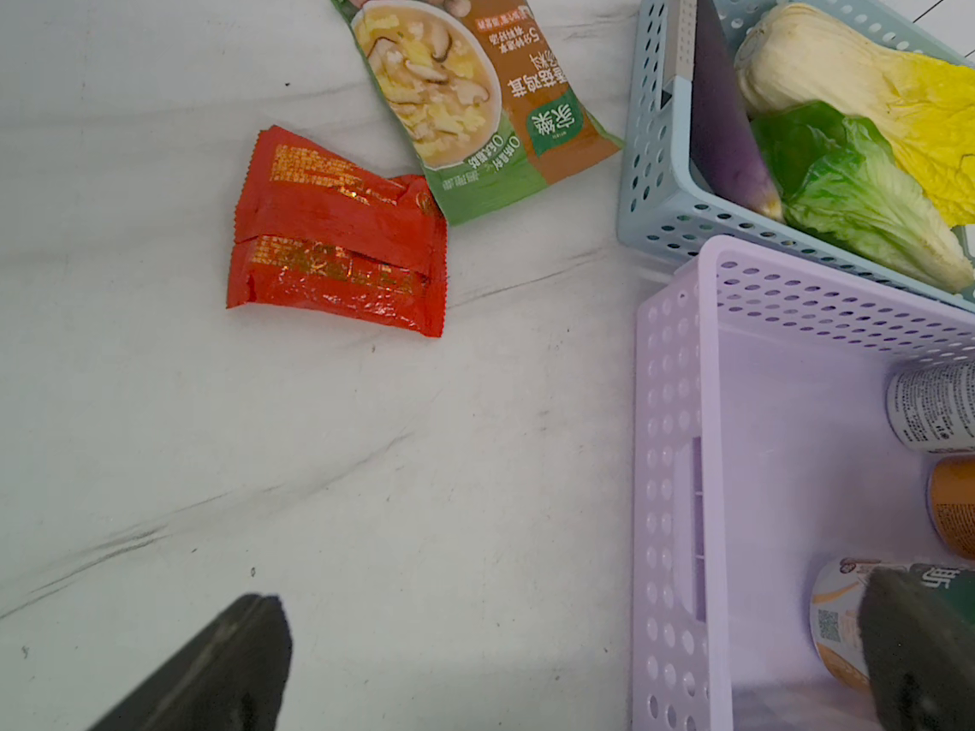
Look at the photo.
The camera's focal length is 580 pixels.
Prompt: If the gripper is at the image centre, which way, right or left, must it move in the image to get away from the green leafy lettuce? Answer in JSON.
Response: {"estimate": "left"}

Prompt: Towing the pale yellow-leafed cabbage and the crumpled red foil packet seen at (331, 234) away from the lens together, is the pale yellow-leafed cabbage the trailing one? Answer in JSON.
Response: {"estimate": "no"}

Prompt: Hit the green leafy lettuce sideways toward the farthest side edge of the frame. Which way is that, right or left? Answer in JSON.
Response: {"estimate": "left"}

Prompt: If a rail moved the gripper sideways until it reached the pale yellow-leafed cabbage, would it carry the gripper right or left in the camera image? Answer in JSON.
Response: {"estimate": "right"}

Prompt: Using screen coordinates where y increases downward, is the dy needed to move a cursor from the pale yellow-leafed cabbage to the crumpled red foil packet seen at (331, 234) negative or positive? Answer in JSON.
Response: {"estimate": "positive"}

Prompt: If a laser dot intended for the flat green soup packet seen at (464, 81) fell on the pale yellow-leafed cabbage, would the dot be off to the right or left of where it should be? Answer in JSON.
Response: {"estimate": "right"}

